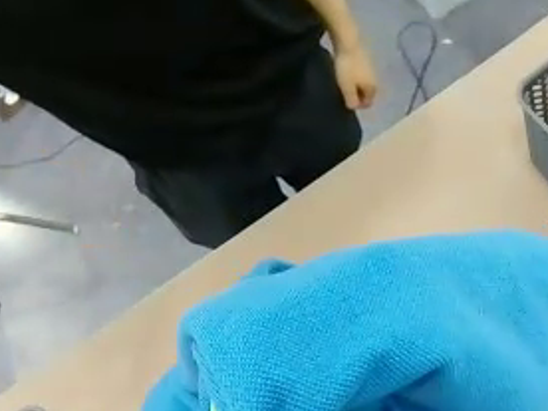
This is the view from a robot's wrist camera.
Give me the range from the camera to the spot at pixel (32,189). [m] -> Roughly 2.19 meters
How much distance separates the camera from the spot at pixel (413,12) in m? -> Roughly 2.03 meters
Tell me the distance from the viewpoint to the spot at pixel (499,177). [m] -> Roughly 0.80 meters
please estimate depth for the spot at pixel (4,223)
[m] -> Roughly 2.17 meters
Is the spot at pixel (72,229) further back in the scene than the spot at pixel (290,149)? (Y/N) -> Y
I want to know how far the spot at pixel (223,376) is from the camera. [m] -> Roughly 0.12 meters
